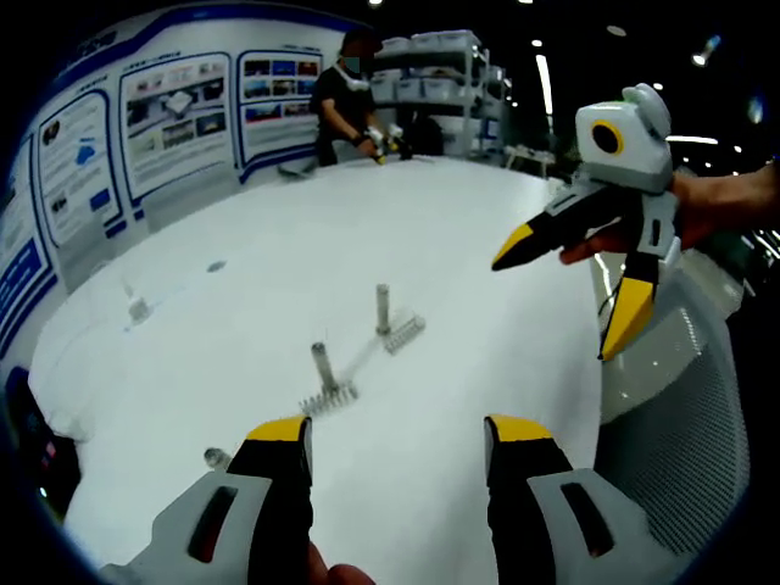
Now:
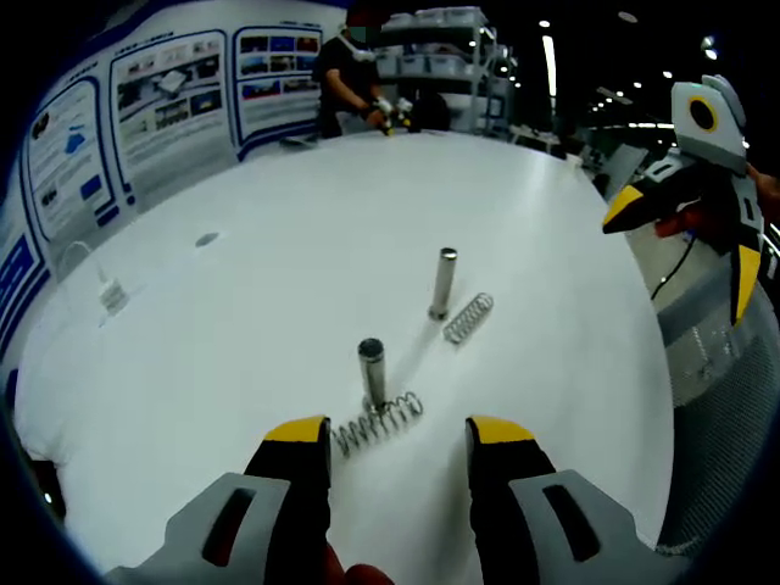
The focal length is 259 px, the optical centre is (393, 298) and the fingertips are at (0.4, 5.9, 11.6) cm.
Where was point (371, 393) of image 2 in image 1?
[324, 382]
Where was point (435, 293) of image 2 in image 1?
[378, 316]
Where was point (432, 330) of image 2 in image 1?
[376, 343]
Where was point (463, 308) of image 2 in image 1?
[402, 327]
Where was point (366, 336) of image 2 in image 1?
[317, 341]
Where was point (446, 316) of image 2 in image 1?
[389, 332]
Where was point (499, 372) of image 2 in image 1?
[420, 375]
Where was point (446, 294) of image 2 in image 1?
[386, 317]
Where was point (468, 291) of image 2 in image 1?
[408, 313]
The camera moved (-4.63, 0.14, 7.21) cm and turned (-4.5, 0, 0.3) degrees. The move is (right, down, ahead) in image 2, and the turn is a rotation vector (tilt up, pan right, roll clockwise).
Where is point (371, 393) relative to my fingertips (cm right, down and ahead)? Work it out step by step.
In image 1: (324, 382)
Lens distortion: too large to triangulate
Estimated depth ~ 12.5 cm
Right of the camera ~ -1.2 cm
Down from the camera ~ 4.8 cm
From the fingertips = (right, down, depth) - fingertips = (-1.2, 4.8, 12.5) - (0.4, 5.9, 11.6) = (-1.6, -1.1, 0.9) cm
Between the fingers? maybe
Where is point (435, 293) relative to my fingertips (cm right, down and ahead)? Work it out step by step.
In image 1: (378, 316)
Lens distortion: small
With the camera's turn undone = (378, 316) rotated by (4.5, 0, -0.3) degrees = (378, 296)
Disparity in x = 378 - 435 = -57 px
Pixels from centre = 378 - 393 = -15 px
Depth = (focal length * move right - pixels from centre * move ahead) / disparity = (259 * (-4.63) - (-15) * 7.21) / (-57) = (-1199.17 - (-108.15)) / (-57) = -1091.02 / (-57) = 19.1 cm
Right of the camera = (x - centre x) * depth / focal length = (435 - 393) * 19.1 / 259 = 3.1 cm
Down from the camera = (y - centre y) * depth / focal length = (293 - 298) * 19.1 / 259 = -0.4 cm
From the fingertips = (right, down, depth) - fingertips = (3.1, -0.4, 19.1) - (0.4, 5.9, 11.6) = (2.7, -6.3, 7.5) cm
Between the fingers? no
